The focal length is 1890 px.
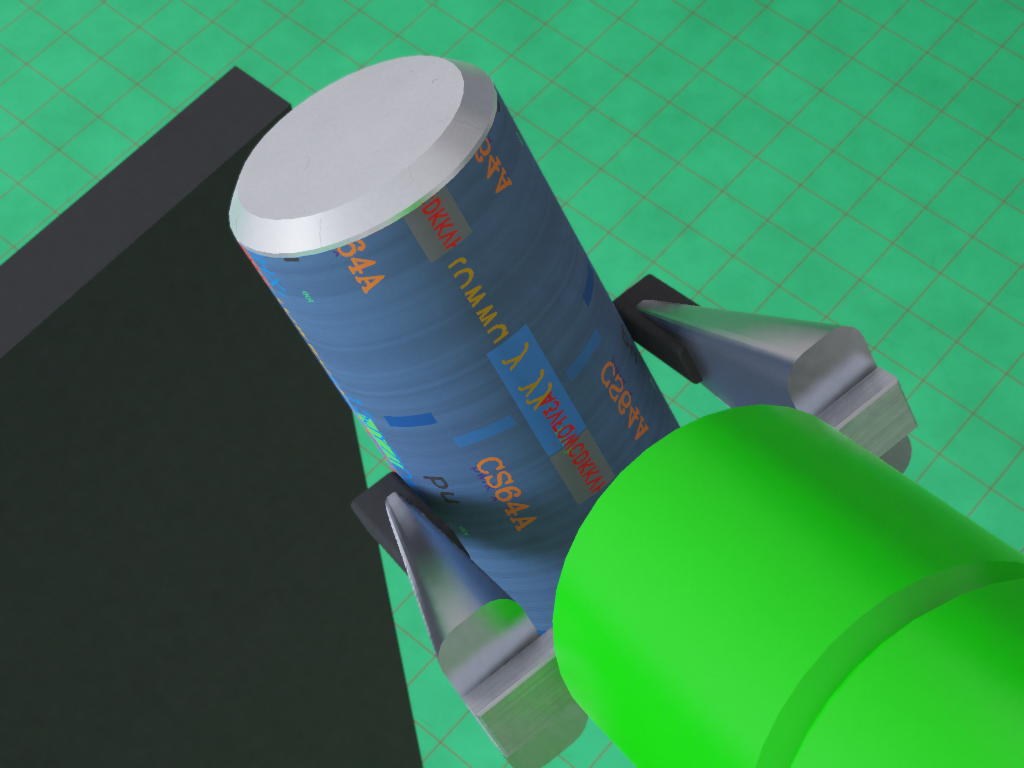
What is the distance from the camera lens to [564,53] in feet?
5.336

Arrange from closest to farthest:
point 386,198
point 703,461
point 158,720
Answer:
point 703,461, point 386,198, point 158,720

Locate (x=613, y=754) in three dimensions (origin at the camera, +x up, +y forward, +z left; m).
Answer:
(-0.256, 1.305, -0.070)

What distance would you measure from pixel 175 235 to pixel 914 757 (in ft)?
0.949

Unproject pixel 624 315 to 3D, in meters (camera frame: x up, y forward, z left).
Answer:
(0.013, 0.367, -0.022)

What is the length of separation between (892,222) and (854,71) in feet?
0.519

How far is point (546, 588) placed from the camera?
1.200 ft

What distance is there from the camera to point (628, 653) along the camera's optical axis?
10.89 inches

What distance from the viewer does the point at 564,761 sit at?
130.4 centimetres

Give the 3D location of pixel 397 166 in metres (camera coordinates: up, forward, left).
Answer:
(0.036, 0.316, 0.019)

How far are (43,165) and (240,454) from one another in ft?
3.532

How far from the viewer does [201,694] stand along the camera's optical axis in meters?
0.649

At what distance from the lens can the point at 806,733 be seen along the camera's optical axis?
247 millimetres

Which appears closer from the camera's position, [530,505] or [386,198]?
[386,198]

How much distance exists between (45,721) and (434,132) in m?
0.314

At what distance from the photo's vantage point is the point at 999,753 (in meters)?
0.222

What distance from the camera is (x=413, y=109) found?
1.077 ft

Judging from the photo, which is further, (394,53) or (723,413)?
(394,53)

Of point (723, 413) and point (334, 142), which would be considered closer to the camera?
point (723, 413)

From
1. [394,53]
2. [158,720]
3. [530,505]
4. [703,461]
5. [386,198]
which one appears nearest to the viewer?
[703,461]

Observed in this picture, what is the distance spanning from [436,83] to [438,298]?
0.039m

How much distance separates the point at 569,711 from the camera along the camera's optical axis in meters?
0.319
